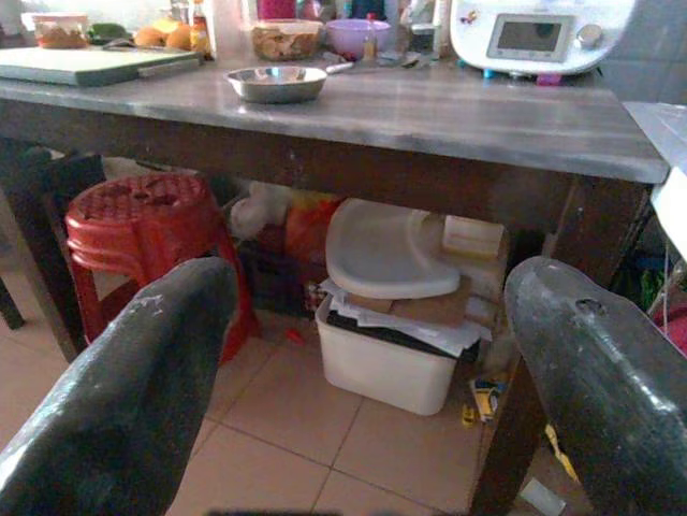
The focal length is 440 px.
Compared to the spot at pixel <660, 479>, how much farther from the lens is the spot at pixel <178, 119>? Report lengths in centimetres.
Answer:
47.2 cm
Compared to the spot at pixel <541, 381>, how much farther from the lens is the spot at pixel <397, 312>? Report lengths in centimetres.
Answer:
79.6 cm
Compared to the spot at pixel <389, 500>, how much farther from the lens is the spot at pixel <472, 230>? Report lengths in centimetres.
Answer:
15.1 cm
